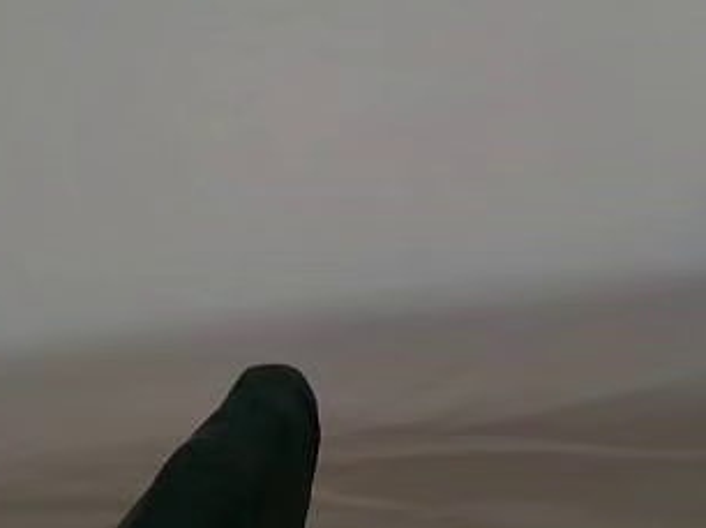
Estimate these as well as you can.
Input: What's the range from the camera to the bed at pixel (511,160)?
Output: About 230 mm.
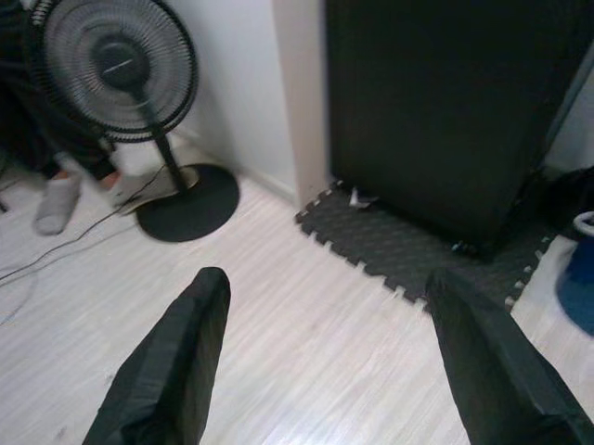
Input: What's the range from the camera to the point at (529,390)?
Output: About 64 mm.
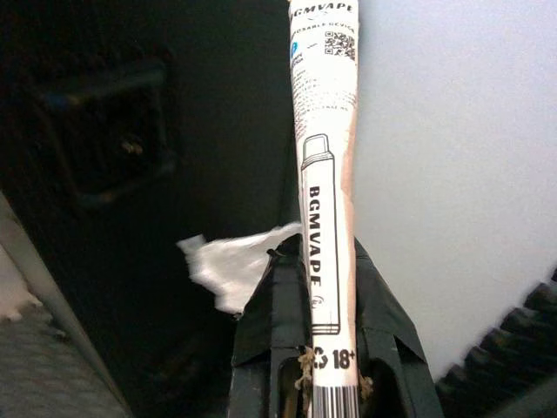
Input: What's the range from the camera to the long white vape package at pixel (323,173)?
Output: About 76 mm.
